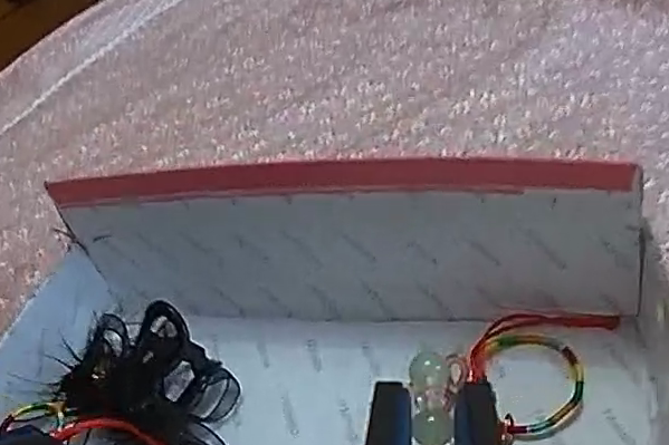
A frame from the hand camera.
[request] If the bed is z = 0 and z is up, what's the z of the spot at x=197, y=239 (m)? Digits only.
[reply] 0.047
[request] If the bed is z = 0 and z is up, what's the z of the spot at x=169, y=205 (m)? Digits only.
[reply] 0.068
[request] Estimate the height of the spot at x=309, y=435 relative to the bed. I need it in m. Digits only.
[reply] 0.000
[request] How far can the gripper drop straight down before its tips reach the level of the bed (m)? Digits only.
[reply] 0.106
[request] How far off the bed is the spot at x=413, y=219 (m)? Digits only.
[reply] 0.057
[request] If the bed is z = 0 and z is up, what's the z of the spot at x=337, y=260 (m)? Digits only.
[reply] 0.034
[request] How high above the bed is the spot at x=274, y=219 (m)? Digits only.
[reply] 0.058
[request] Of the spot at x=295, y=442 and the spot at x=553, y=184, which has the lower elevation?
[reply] spot at x=295, y=442
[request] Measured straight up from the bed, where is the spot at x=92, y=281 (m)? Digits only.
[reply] 0.026
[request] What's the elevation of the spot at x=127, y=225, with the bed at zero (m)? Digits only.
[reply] 0.057
